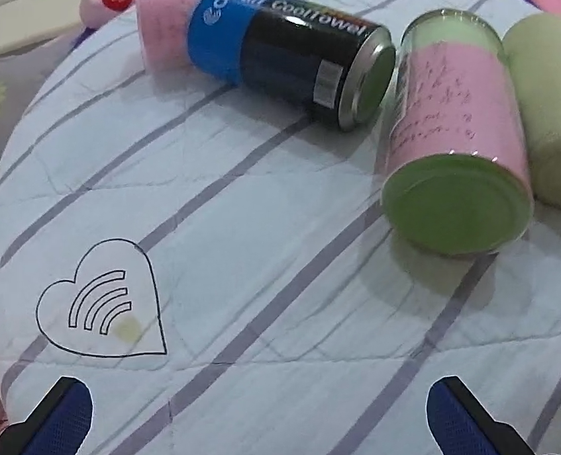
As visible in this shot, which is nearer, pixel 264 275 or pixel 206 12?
pixel 264 275

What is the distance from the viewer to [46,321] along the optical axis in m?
0.169

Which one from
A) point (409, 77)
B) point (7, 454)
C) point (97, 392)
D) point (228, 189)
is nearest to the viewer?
point (7, 454)

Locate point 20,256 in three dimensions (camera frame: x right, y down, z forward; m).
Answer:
(-0.141, 0.014, 0.190)

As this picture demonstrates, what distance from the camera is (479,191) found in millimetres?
143

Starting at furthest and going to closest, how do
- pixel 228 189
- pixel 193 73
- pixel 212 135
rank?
pixel 193 73 > pixel 212 135 > pixel 228 189

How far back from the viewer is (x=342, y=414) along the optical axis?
0.145 meters

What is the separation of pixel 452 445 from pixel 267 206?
0.140 metres

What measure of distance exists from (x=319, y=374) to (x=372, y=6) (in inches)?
12.13

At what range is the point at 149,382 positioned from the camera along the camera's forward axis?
0.504 feet

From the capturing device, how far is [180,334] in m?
0.165

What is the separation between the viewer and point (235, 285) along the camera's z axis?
0.177 m

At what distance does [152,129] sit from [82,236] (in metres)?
0.080

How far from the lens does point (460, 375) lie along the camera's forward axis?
151 mm

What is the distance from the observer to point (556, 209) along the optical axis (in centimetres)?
19.6

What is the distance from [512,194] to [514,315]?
0.204 feet

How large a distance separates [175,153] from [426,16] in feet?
0.554

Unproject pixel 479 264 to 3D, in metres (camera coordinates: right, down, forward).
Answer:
(0.096, 0.016, 0.180)

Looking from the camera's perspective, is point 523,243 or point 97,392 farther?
point 523,243

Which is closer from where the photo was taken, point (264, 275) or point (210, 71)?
point (264, 275)

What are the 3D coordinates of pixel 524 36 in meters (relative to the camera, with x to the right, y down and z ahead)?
(0.147, -0.118, 0.195)

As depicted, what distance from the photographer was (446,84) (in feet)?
0.531
